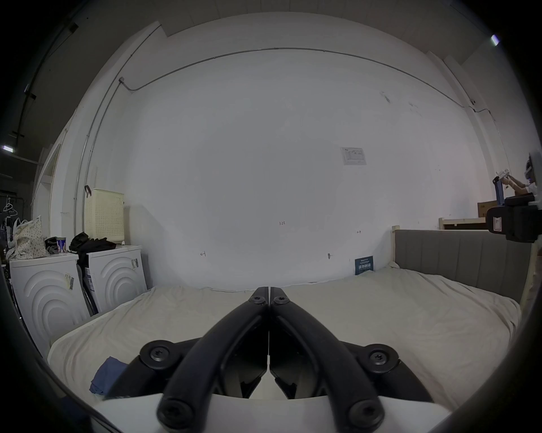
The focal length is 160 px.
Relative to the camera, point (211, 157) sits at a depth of 1.24 metres.
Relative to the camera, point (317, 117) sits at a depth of 1.23 metres.
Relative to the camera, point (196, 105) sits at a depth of 1.27 metres.
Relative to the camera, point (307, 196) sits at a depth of 1.20 metres.
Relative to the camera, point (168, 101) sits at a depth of 1.29 metres.
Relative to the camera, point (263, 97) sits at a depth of 1.25 metres.
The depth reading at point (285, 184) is 1.21 metres.
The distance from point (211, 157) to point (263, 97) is 0.77 metres.
